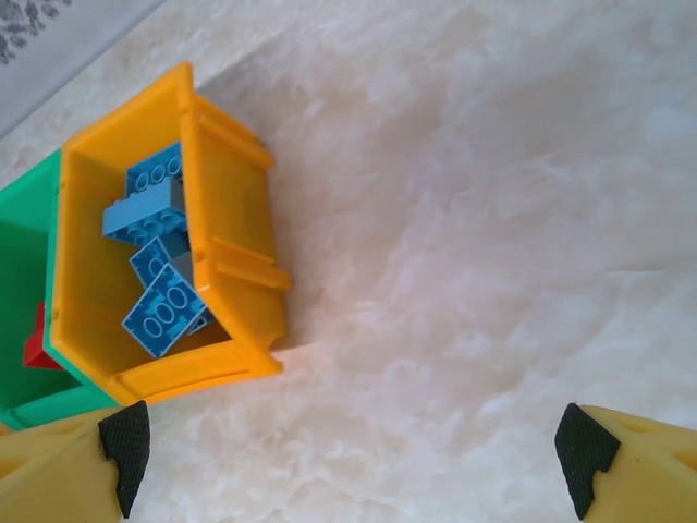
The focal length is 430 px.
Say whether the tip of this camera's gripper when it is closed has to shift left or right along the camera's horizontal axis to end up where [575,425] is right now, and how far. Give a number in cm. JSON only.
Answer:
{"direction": "right", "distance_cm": 4.5}

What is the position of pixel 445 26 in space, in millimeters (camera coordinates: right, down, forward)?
(59, -145, 258)

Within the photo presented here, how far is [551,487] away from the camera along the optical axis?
0.601ft

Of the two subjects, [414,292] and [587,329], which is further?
[414,292]

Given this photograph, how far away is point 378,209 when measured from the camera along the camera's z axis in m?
0.253

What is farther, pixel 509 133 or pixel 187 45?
pixel 187 45

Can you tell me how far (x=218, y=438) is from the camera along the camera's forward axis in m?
0.275

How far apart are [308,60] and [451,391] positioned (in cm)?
24.4

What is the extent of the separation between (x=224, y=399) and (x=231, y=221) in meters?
0.119

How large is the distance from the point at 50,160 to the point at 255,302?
0.631 ft

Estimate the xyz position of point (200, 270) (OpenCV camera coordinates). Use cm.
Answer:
(-7.0, 0.2, 20.3)

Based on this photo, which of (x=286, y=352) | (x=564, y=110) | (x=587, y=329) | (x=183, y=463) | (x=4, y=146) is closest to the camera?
(x=587, y=329)

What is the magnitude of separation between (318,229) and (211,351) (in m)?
0.097

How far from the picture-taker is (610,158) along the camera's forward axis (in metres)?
0.199

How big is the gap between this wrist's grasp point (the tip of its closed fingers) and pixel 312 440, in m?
0.164

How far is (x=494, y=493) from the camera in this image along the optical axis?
19.3 cm

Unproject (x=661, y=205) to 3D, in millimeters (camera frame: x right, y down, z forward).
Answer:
(137, -27, 186)

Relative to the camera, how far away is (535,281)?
8.04 inches

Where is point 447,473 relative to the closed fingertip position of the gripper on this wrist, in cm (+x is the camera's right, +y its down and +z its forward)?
(4.7, 6.4, 11.2)

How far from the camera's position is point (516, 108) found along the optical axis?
0.226 meters

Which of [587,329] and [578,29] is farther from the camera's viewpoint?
[578,29]

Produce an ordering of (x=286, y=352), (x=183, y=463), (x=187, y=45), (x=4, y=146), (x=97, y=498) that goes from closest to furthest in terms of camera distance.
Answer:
(x=97, y=498) → (x=286, y=352) → (x=183, y=463) → (x=187, y=45) → (x=4, y=146)

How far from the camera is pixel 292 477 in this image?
0.800 ft

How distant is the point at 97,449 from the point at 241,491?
0.688 feet

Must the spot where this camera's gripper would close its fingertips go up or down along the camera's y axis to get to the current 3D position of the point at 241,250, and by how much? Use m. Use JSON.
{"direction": "up", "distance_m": 0.044}

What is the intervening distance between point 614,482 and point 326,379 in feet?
0.604

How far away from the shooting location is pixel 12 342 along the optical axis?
0.328m
